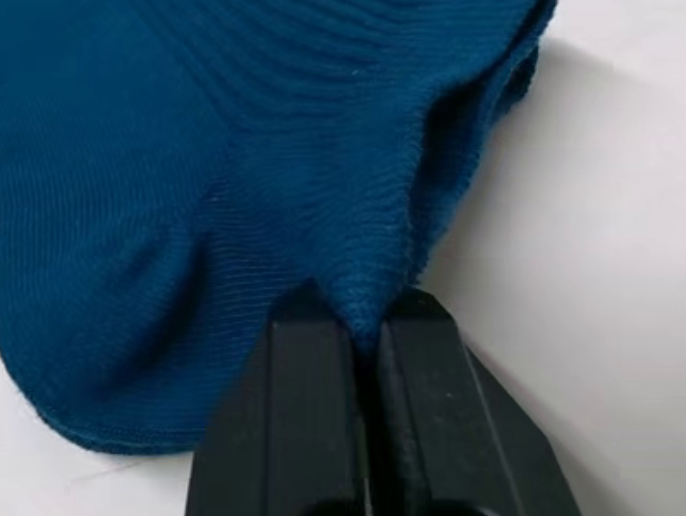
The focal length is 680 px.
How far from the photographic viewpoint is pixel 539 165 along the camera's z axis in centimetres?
10.8

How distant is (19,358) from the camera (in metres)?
0.10

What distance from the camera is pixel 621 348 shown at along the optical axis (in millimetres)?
97

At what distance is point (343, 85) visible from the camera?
113 mm

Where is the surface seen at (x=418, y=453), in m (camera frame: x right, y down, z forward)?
(0.007, 0.018, 0.063)

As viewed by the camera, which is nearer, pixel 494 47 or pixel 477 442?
pixel 477 442

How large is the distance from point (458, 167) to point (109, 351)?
0.06 metres

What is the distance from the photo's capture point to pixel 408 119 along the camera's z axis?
96 mm

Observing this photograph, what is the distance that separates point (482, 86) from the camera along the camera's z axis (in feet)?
0.32

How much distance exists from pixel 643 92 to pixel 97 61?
10.5 cm

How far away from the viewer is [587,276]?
0.331ft

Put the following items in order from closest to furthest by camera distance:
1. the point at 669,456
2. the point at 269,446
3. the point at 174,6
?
the point at 269,446
the point at 669,456
the point at 174,6

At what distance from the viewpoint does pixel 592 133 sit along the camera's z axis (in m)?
0.11

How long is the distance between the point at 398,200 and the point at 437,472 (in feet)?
0.12

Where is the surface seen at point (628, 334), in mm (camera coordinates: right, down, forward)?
(40, 11, 98)

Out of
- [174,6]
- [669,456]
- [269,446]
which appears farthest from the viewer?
[174,6]

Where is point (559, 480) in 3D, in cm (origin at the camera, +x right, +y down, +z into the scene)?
(2.0, 2.0, 6.4)

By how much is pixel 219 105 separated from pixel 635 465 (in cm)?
8.9

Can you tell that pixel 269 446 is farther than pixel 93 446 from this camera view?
No

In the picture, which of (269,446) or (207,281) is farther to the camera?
(207,281)

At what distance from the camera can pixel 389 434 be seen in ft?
0.22
